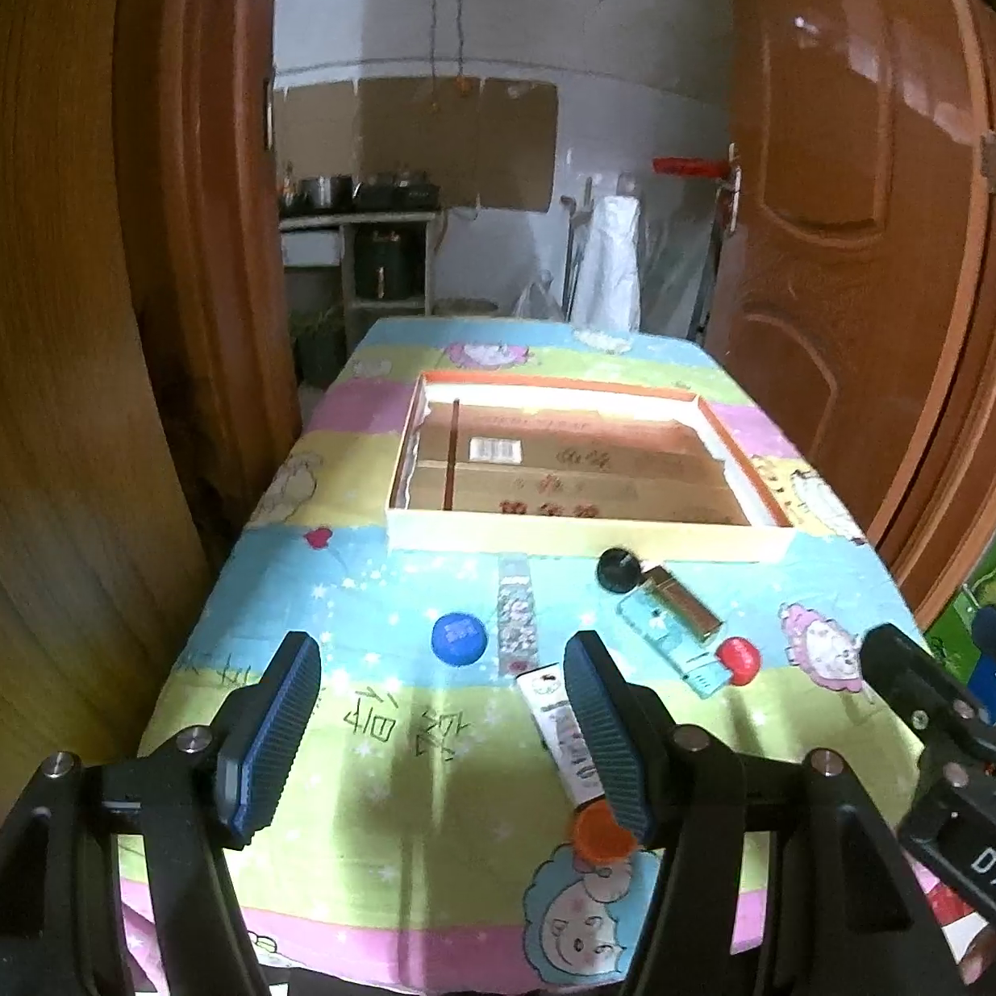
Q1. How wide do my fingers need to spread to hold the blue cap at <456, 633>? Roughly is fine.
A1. ~3 cm

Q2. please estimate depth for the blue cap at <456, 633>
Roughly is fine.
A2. ~26 cm

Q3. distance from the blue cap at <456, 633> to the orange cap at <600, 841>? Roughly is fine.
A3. ~13 cm

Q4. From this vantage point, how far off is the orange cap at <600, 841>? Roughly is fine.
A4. ~17 cm

